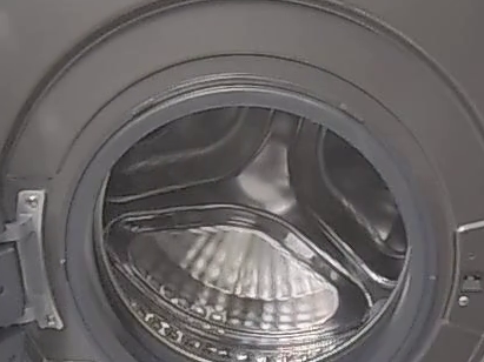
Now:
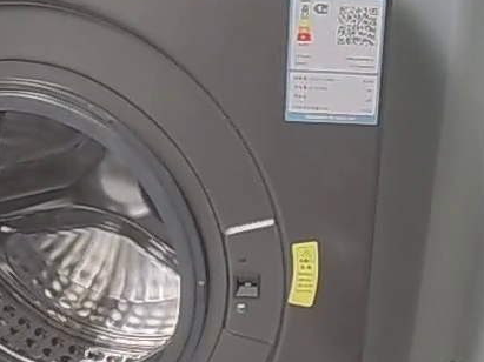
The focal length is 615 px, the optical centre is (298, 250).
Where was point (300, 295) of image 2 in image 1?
out of view
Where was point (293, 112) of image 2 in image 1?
out of view
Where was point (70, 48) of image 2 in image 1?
[323, 47]
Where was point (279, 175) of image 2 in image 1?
out of view
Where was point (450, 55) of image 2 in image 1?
out of view
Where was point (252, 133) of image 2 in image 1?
out of view
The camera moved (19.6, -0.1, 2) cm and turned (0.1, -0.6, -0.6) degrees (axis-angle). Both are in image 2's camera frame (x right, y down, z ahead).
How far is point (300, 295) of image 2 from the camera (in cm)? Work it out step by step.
Same point in image 1: out of view, so can't triangulate
Depth ~ 49.0 cm
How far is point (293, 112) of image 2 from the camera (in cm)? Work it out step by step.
Same point in image 1: out of view, so can't triangulate
Depth ~ 43.6 cm
